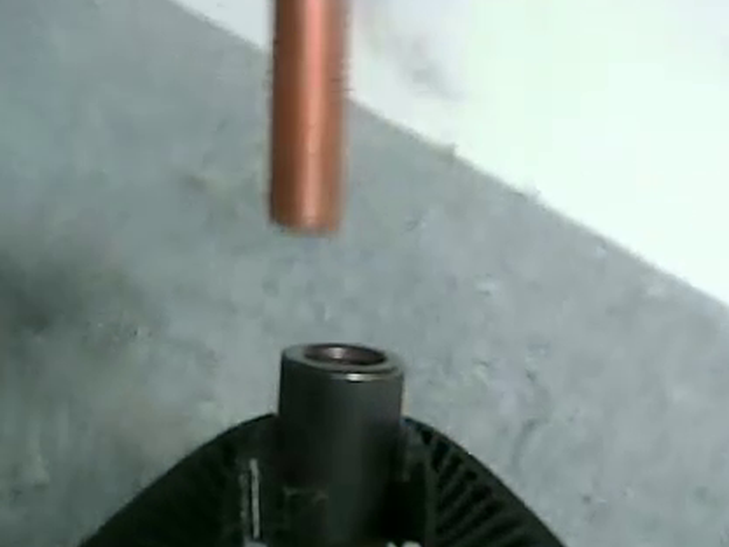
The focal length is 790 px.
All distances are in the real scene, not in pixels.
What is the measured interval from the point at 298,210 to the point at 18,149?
316mm

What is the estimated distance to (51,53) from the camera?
18.64 inches

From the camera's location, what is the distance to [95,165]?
38.6cm

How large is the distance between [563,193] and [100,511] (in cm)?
33.2

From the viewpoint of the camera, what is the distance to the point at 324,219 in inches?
4.36

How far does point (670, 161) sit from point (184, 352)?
287mm

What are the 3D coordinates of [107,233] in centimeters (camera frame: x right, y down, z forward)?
(-11.1, -1.7, 34.4)

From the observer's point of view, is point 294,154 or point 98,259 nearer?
point 294,154

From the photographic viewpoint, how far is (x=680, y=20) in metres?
0.405

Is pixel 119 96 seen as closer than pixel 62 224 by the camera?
No

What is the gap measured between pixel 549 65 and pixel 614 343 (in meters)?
0.170

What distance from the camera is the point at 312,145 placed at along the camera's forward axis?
0.104 meters

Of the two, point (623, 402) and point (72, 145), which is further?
point (72, 145)

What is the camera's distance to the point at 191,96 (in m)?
0.475

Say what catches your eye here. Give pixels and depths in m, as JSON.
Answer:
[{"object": "sleeve", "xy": [338, 479], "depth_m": 0.116}, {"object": "bolt", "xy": [306, 93], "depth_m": 0.100}]

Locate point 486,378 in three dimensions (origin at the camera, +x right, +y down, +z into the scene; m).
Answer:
(0.052, 0.044, 0.331)

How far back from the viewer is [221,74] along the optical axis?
0.513m

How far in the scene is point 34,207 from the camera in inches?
13.58
